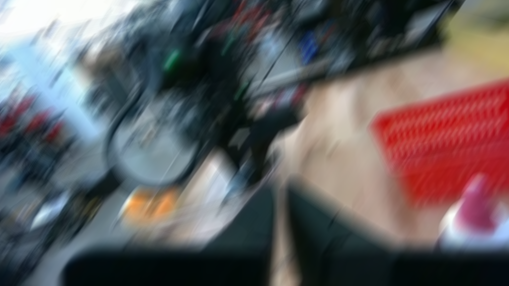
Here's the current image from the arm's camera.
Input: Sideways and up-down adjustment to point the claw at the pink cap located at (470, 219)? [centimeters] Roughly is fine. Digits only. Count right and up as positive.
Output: (10, -3)
